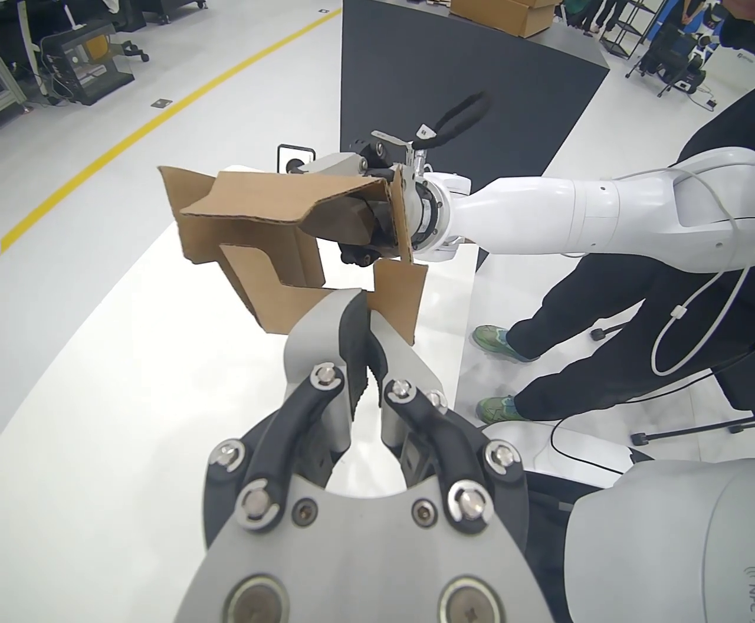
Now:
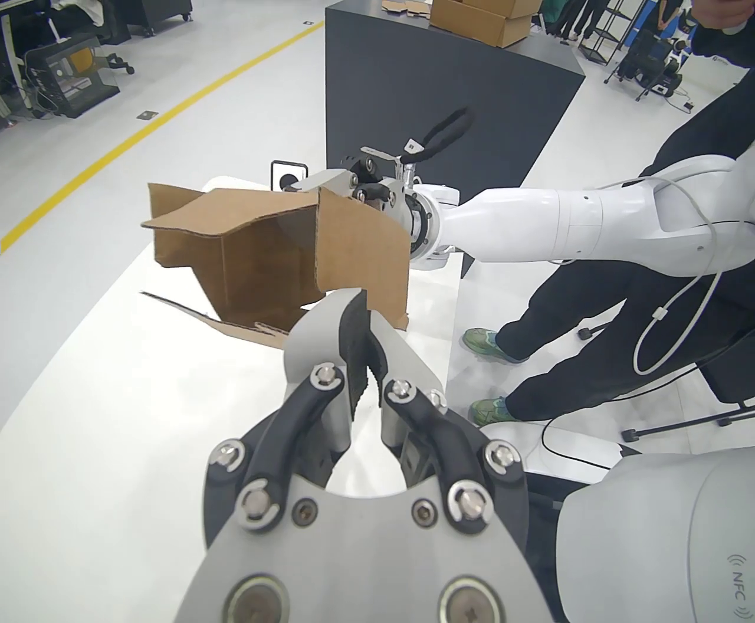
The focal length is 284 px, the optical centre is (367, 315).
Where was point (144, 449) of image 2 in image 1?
[154, 436]
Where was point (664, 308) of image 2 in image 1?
[683, 306]
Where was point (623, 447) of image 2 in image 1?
[632, 451]
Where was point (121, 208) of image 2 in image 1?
[134, 196]
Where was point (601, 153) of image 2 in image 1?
[621, 149]
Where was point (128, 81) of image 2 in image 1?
[142, 68]
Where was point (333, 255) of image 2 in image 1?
moved
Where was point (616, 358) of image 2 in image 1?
[631, 358]
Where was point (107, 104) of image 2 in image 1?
[121, 91]
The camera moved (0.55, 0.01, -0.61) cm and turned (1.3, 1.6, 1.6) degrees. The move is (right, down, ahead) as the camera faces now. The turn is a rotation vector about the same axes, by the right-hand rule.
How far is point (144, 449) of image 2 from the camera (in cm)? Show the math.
In image 1: (154, 436)
Lens distortion: too large to triangulate
Depth by eye: about 35.8 cm
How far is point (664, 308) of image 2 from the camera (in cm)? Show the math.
In image 1: (683, 306)
Lens distortion: too large to triangulate
Depth by eye: about 45.4 cm
